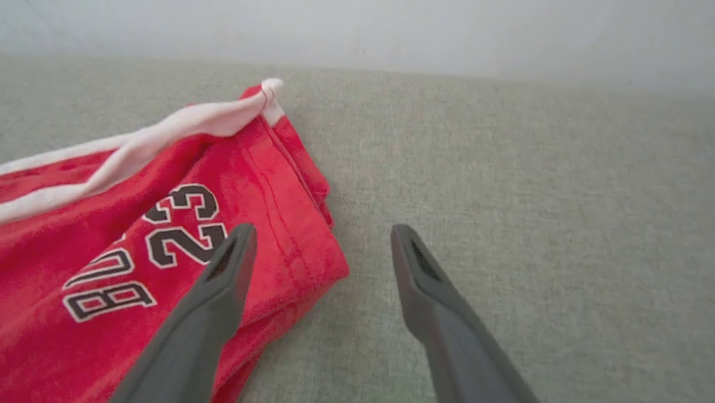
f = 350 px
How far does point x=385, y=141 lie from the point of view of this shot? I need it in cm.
It's roughly 21.3 cm from the lens.
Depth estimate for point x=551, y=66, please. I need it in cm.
Close to 35.6 cm.
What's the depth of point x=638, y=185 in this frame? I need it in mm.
Looks like 200 mm.
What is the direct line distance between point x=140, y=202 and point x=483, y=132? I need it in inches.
They're about 7.6 in apart.
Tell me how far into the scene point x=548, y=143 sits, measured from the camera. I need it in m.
Estimated at 0.216 m.
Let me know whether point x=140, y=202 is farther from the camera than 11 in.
No.
